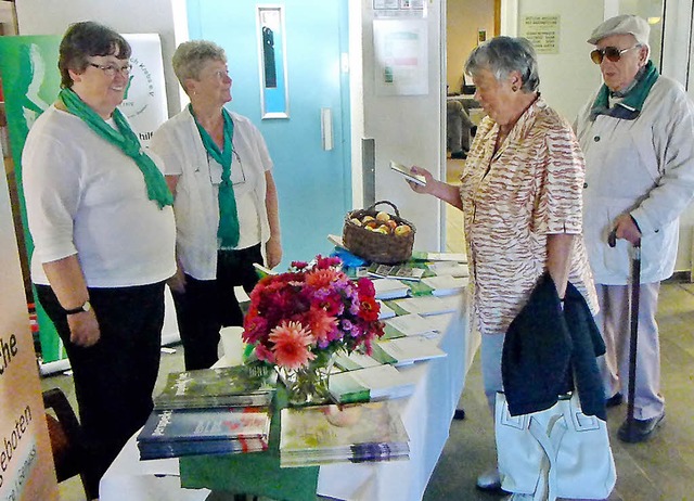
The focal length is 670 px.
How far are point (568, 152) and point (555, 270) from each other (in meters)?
0.32

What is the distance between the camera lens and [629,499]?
2129mm

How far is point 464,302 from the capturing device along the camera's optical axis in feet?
6.80

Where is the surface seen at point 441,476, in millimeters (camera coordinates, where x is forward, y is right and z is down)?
(2291, 325, 776)

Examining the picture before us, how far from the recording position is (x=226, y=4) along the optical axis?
3.58m

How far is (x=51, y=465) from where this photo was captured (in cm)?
103

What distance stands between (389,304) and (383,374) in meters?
0.49

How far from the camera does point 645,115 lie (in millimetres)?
2242

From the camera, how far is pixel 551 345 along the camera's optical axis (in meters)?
1.79

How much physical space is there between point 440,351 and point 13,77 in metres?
2.26

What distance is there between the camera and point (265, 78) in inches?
146

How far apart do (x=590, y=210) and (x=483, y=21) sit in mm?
7680

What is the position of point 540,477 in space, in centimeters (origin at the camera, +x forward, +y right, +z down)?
(197, 57, 67)

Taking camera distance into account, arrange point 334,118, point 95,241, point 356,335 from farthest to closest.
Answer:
point 334,118
point 95,241
point 356,335

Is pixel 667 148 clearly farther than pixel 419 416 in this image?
Yes

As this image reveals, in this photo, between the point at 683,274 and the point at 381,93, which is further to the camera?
the point at 683,274

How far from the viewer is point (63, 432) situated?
179 centimetres

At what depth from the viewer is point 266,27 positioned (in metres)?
3.64

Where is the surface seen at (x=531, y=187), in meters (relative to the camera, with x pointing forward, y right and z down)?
(1.76, 0.49, -0.17)

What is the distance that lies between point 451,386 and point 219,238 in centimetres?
92

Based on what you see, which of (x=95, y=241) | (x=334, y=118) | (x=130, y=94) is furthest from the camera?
(x=334, y=118)

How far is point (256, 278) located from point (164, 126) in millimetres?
601
